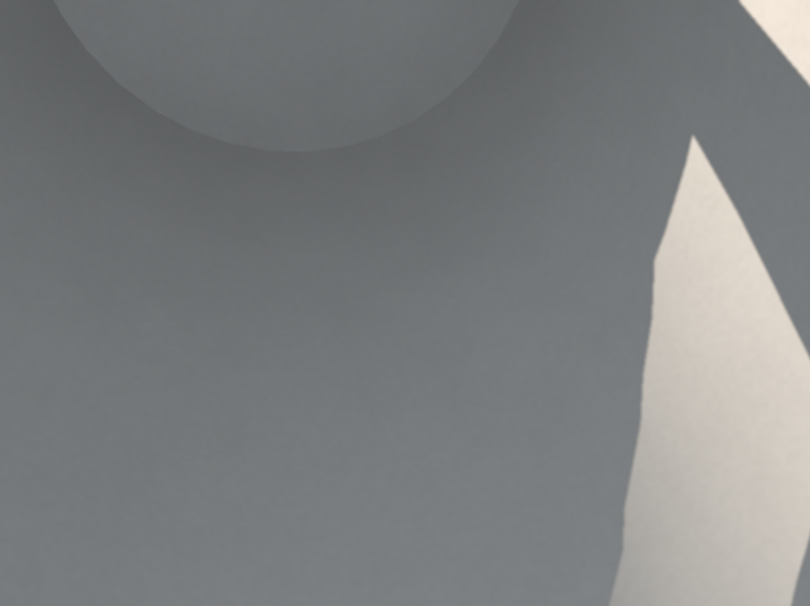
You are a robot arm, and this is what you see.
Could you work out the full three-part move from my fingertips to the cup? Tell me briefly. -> 0 cm to the left, 2 cm up and 0 cm forward.
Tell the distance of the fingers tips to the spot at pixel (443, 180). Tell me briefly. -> Around 4 cm to the spot at pixel (443, 180).
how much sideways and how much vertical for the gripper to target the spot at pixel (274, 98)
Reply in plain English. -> 2 cm to the left and 4 cm up to line up with the spot at pixel (274, 98).
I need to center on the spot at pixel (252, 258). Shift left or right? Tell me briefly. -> Looks like left.
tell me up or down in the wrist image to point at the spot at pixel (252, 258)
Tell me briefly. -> Needs to go up.
